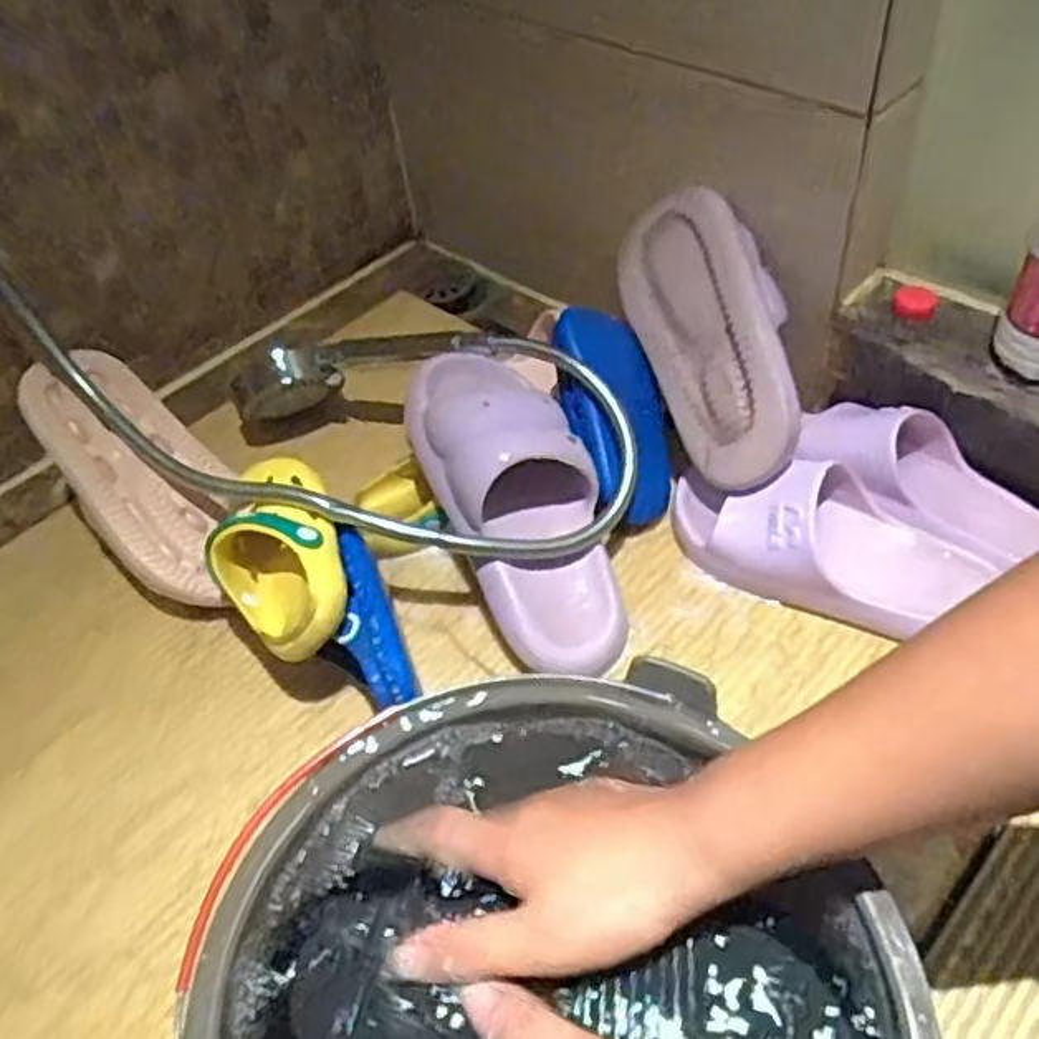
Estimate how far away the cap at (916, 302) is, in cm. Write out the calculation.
Edges: (891, 302), (939, 302)
Actual span parallel to the image plane ≈ 3.7 cm
Apparent span = 939 - 891 = 48 px
Focal length ≈ 920 px
Depth = focal length * actual span / apparent span = 920 * 3.7 / 48 = 70.9 cm
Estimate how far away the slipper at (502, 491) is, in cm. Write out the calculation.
Edges: (452, 354), (605, 674)
Actual span parallel to the image plane ≈ 25.6 cm
Apparent span = sqrt((605 - 452)^2 + (674 - 354)^2) = 355 px
Depth = focal length * actual span / apparent span = 920 * 25.6 / 355 = 66.3 cm
